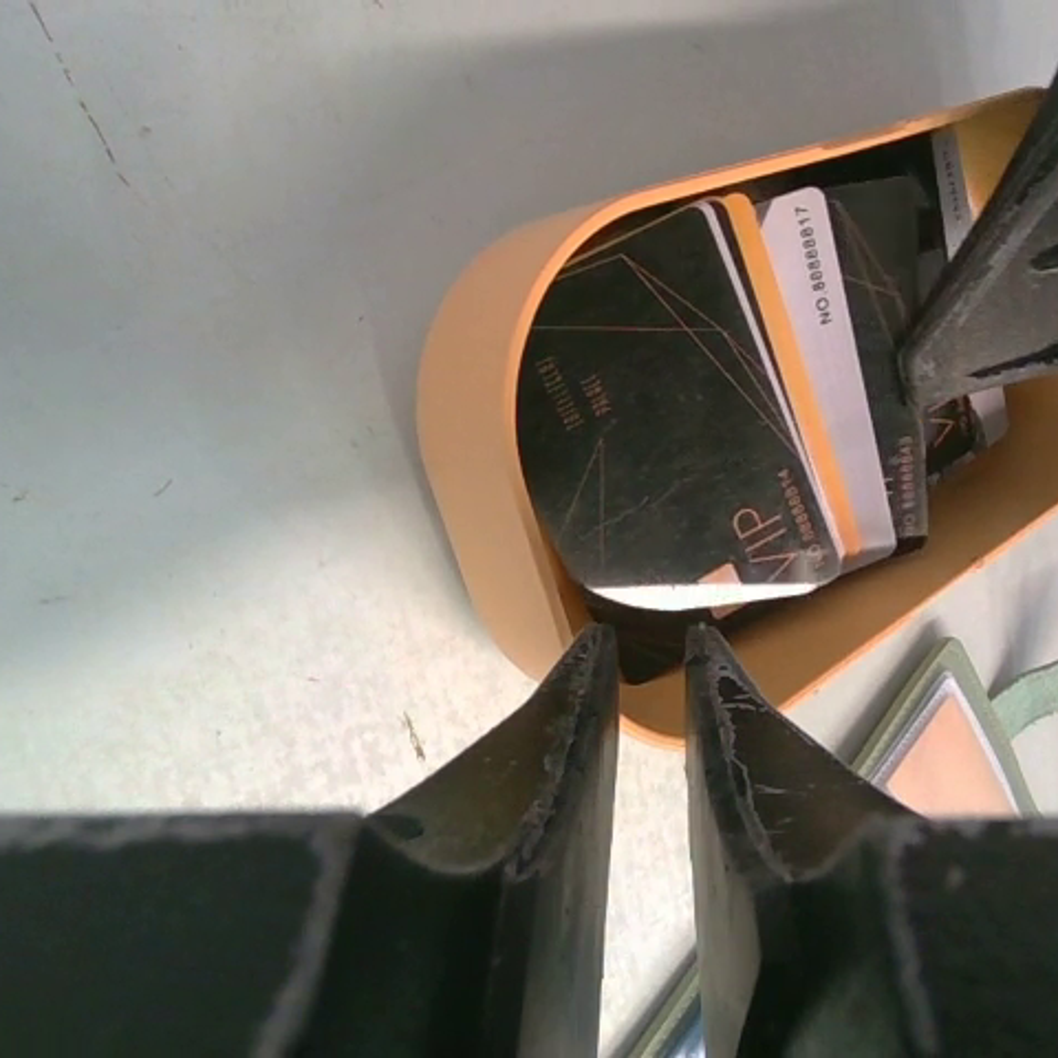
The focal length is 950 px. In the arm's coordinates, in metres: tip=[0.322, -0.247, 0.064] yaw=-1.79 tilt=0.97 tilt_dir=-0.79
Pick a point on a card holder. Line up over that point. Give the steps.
Card holder: pixel (1008, 490)
Spot straight below the gripper: (507, 603)
Error right in the picture ≈ 0.136 m
Error up in the picture ≈ 0.017 m
Picture right, in the arm's axes = (cos(yaw), sin(yaw)) = (cos(-1.79), sin(-1.79)) = (-0.217, -0.976)
Picture up, in the arm's axes = (-sin(yaw), cos(yaw)) = (0.976, -0.217)
Move = error right × picture right + error up × picture up = 0.136 × (-0.217, -0.976) + 0.017 × (0.976, -0.217) = (-0.013, -0.136) m
Goal = tip + move = (0.322, -0.247) + (-0.013, -0.136) = (0.309, -0.383) m
Length of the move = √((-0.013)² + (-0.136)²) = 0.137 m
Lined up before the move (within 0.02 m)? 0.137 ≥ 0.02, so no
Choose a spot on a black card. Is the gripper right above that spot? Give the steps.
Black card: pixel (657, 452)
Spot straight below the gripper: (507, 603)
Error right in the picture ≈ 0.027 m
Error up in the picture ≈ 0.029 m
Picture right, in the arm's axes = (cos(yaw), sin(yaw)) = (cos(-1.79), sin(-1.79)) = (-0.217, -0.976)
Picture up, in the arm's axes = (-sin(yaw), cos(yaw)) = (0.976, -0.217)
Move = error right × picture right + error up × picture up = 0.027 × (-0.217, -0.976) + 0.029 × (0.976, -0.217) = (0.022, -0.033) m
Goal = tip + move = (0.322, -0.247) + (0.022, -0.033) = (0.344, -0.280) m
Length of the move = √(0.022² + (-0.033)²) = 0.040 m
Lined up (within 0.02 m)? 0.040 ≥ 0.02, so no
